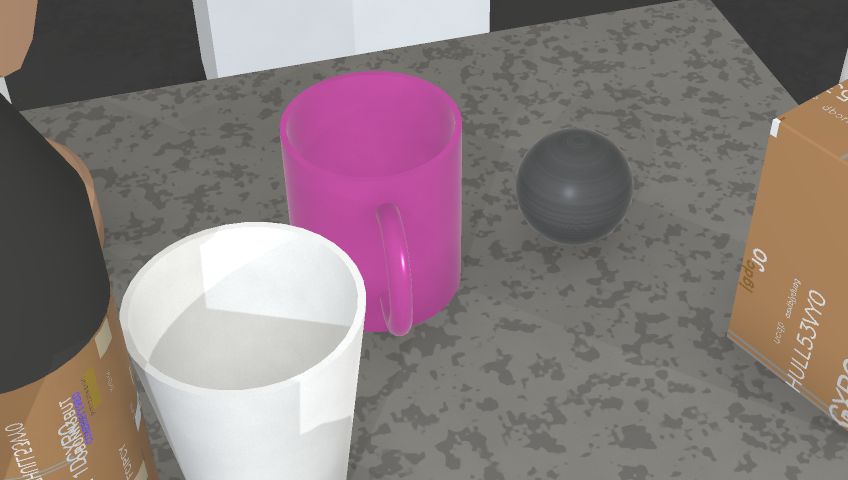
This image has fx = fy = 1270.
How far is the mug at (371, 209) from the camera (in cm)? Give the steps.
True size ≈ 12.1 cm
Edges: (371, 71), (371, 331)
Size in the image = 331 - 71 = 260 px
Depth = focal length * true size / size in the image = 1270 * 12.1 / 260 = 59.1 cm
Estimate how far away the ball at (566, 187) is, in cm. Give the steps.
True size ≈ 5.6 cm
Edges: (515, 187), (633, 187)
Size in the image = 633 - 515 = 118 px
Depth = focal length * true size / size in the image = 1270 * 5.6 / 118 = 60.3 cm
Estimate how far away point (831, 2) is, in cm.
200.3
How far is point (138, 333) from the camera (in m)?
0.47
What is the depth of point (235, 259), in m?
0.50
